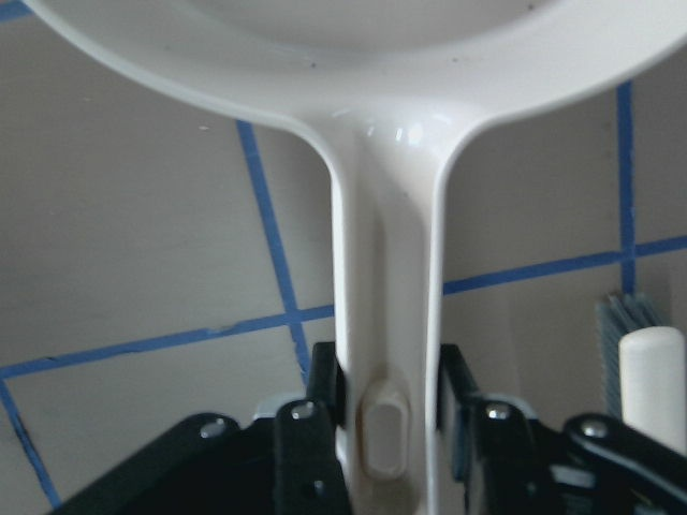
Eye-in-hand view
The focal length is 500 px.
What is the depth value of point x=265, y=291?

Point x=265, y=291 is at a depth of 34.7 cm.

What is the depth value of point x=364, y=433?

Point x=364, y=433 is at a depth of 15.3 cm.

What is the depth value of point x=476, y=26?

Point x=476, y=26 is at a depth of 18.1 cm.

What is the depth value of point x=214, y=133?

Point x=214, y=133 is at a depth of 32.1 cm.

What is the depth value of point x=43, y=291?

Point x=43, y=291 is at a depth of 34.8 cm.

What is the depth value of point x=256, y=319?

Point x=256, y=319 is at a depth of 35.2 cm.

